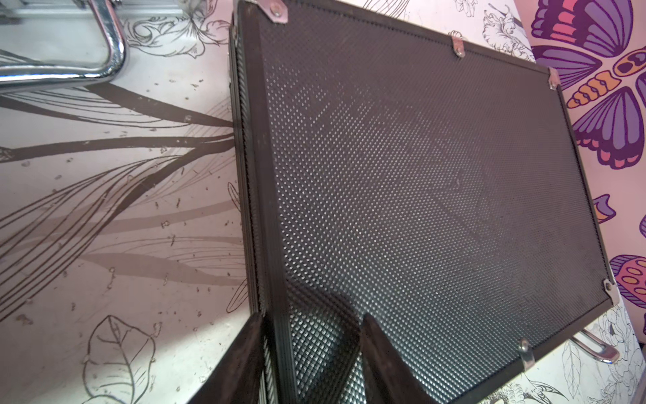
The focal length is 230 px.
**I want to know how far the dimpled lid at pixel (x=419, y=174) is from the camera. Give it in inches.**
~4.9 inches

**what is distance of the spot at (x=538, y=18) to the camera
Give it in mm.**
~355 millimeters

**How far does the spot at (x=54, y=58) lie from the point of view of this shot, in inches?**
~4.6 inches

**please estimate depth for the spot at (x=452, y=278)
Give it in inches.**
~4.8 inches

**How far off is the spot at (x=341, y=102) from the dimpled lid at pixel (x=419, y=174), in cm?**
~5.7 centimeters

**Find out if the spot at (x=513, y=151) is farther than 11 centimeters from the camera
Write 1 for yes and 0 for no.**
1

